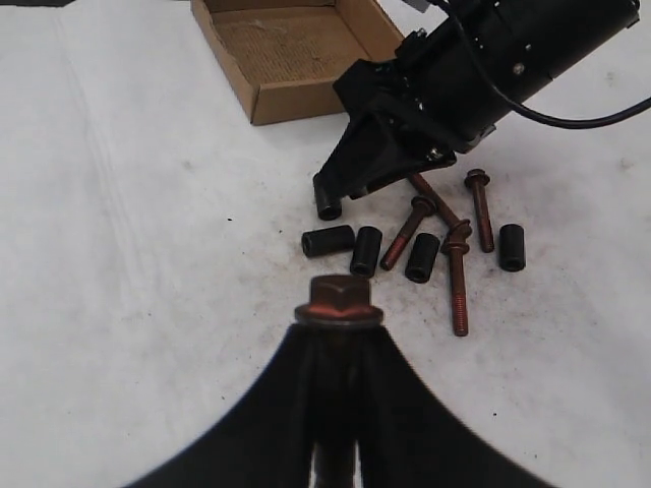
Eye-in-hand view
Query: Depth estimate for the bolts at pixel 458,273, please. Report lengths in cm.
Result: 35.4 cm
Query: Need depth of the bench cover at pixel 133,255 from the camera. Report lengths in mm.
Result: 310 mm
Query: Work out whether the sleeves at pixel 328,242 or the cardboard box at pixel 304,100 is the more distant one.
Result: The cardboard box
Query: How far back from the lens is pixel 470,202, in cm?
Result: 41.2 cm
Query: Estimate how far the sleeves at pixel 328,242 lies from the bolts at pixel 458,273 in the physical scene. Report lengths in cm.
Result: 9.6 cm
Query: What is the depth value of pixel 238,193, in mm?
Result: 359 mm
